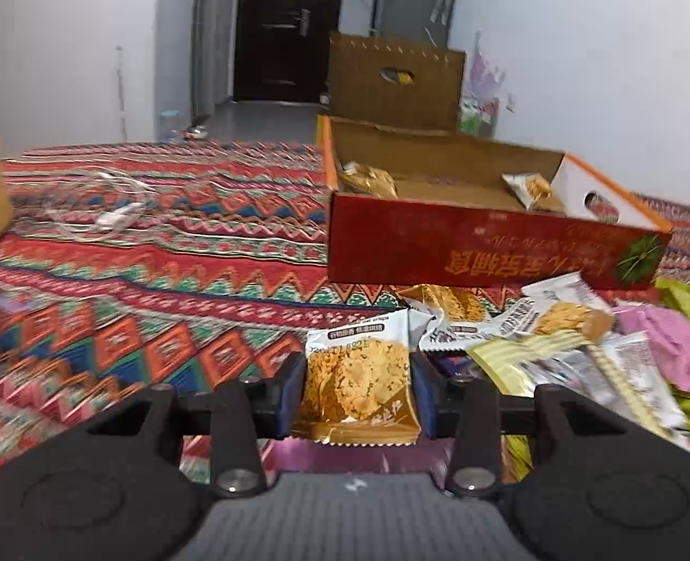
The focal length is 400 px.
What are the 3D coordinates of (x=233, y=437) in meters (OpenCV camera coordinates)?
(-0.022, 0.032, 0.075)

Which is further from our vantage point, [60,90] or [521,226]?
[60,90]

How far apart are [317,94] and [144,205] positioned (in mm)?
4504

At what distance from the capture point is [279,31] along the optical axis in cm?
389.0

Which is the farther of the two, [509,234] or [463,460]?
[509,234]

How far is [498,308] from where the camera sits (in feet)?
0.95

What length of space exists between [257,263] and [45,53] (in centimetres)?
300.5

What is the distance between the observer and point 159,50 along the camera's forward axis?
7.046ft

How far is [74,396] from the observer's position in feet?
0.59

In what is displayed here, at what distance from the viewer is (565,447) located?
64mm

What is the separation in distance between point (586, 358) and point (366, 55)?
1068mm

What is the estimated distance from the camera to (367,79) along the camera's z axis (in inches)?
40.65

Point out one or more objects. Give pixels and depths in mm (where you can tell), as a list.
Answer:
- gold crisp packet [358, 368]: 134 mm
- white cable [107, 217]
- open red cardboard box [469, 249]: 284 mm

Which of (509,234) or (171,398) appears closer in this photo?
(171,398)

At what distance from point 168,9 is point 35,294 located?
110.69 inches

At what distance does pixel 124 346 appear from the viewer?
0.22m

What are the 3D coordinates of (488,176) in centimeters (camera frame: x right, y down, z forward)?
(18.2, -13.1, 48.0)

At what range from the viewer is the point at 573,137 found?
121.7 cm
